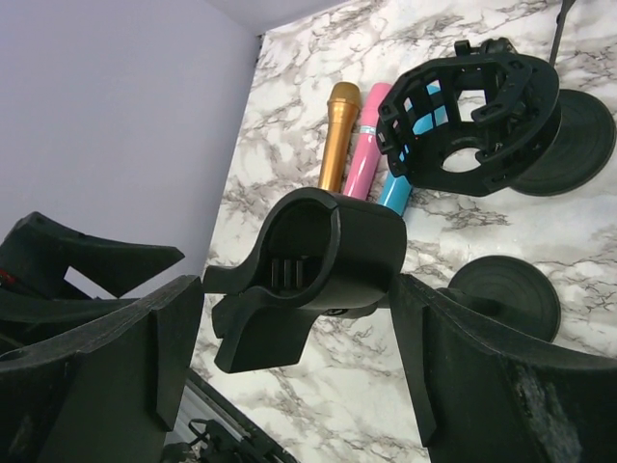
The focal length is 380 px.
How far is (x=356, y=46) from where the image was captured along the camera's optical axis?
0.598m

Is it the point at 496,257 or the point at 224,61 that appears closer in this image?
the point at 496,257

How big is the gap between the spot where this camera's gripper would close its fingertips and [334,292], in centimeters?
2.0

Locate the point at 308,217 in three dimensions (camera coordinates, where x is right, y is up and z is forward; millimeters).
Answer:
(-1, 6, 148)

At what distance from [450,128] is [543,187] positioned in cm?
17.1

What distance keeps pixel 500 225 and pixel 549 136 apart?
0.212 metres

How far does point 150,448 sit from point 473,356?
0.279 feet

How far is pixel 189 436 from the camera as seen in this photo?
69.4 cm

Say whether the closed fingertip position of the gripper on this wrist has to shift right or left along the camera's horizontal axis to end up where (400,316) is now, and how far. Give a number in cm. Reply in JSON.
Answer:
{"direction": "right", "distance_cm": 3.7}

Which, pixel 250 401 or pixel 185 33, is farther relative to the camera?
pixel 185 33

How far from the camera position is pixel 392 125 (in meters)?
0.249

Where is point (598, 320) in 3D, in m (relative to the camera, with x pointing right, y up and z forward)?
(0.256, -0.078, 0.334)

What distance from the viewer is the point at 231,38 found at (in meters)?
0.784

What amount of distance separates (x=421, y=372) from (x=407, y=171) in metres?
0.176

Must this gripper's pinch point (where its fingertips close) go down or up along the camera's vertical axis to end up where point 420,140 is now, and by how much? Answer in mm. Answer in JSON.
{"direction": "up", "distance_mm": 87}

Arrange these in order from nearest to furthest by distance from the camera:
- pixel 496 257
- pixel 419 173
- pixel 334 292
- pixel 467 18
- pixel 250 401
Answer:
pixel 334 292
pixel 419 173
pixel 496 257
pixel 467 18
pixel 250 401

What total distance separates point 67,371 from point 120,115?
0.702 meters

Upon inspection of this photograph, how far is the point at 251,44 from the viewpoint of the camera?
81.8 cm

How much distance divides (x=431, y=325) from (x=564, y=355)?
3.4cm

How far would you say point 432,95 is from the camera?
0.263m

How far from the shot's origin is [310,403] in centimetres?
53.2

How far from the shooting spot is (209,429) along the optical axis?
65.0 centimetres

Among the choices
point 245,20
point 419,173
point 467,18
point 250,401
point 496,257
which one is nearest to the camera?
point 419,173

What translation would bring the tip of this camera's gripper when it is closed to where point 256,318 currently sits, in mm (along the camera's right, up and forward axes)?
(-16, -16, 9)

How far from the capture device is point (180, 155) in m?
0.746

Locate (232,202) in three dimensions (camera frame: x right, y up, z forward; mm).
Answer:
(-154, 62, 748)

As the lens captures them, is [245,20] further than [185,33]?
Yes
